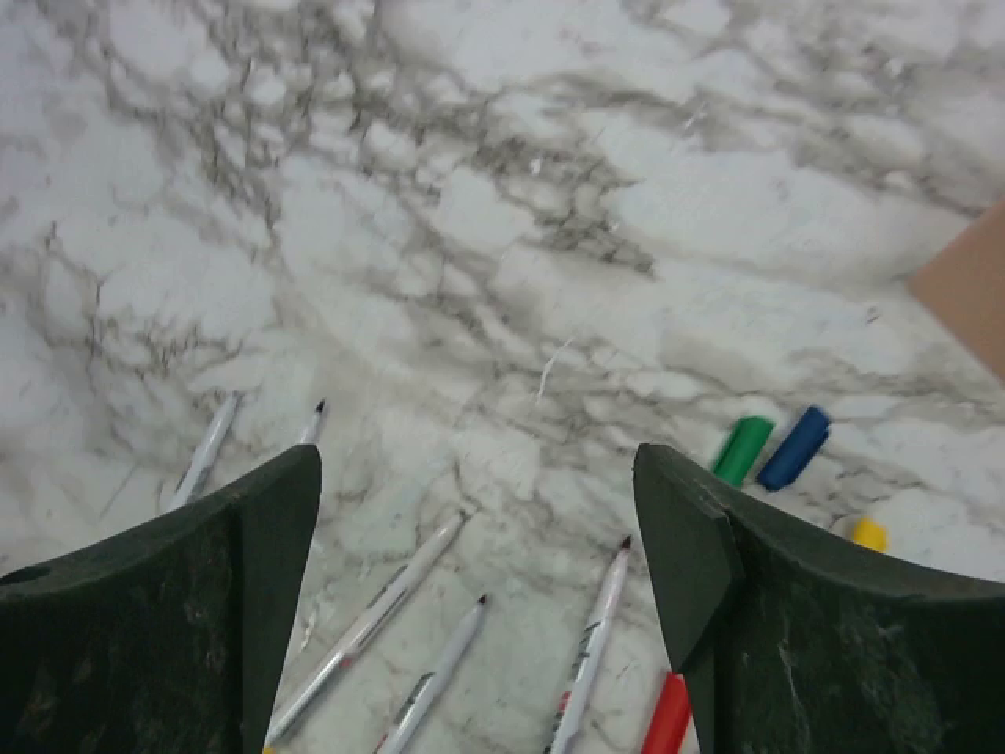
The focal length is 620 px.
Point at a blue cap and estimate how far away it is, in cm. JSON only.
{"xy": [811, 431], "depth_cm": 27.0}
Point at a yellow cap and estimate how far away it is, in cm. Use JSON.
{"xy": [870, 530], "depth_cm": 25.6}
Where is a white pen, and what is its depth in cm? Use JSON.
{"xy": [573, 702], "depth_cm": 24.8}
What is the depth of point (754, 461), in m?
0.271
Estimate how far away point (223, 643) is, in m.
0.095
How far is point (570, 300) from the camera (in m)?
0.309
